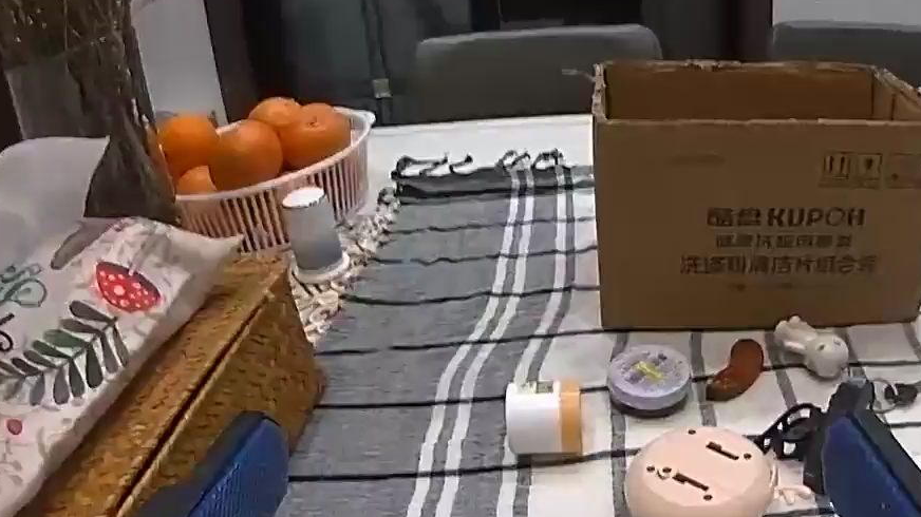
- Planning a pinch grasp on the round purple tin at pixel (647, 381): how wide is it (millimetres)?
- About 49 millimetres across.
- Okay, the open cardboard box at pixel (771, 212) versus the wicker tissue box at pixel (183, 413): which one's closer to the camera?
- The wicker tissue box is the nearer one.
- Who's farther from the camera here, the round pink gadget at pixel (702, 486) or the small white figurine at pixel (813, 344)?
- The small white figurine is farther.
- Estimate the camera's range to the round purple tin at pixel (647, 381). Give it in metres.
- Around 0.369 metres.
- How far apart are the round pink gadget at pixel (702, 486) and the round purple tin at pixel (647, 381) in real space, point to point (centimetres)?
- Around 9.8 centimetres.
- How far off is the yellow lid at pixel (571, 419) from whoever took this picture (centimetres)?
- I'd estimate 32.8 centimetres.
